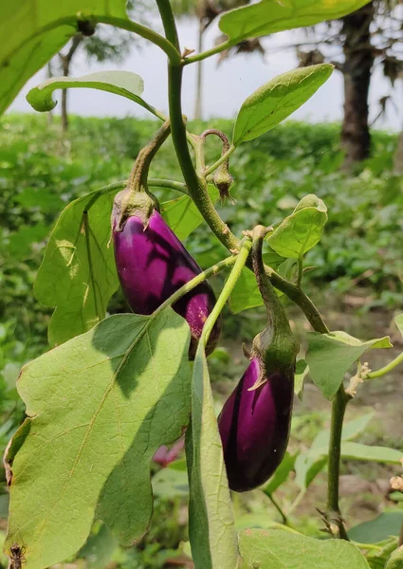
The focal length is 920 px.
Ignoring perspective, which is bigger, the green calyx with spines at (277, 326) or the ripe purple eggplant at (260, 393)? The ripe purple eggplant
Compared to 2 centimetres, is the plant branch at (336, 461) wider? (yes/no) No
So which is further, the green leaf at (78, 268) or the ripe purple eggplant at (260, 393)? The green leaf
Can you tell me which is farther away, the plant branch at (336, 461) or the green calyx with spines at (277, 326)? The plant branch
